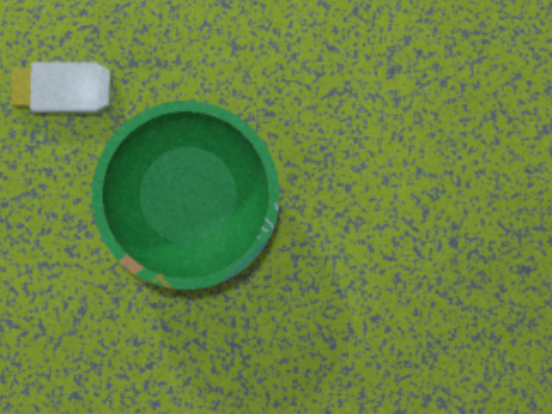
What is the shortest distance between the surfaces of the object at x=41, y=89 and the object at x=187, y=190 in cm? 2
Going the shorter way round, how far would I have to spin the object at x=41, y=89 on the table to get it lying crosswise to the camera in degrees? 0
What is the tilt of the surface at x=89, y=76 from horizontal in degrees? 1
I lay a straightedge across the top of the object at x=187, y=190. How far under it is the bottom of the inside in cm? 3
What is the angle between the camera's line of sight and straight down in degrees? 4
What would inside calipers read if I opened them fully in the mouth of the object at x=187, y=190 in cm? 7
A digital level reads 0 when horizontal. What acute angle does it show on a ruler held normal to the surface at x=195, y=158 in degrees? 89
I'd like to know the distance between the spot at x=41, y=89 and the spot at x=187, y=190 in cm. 8
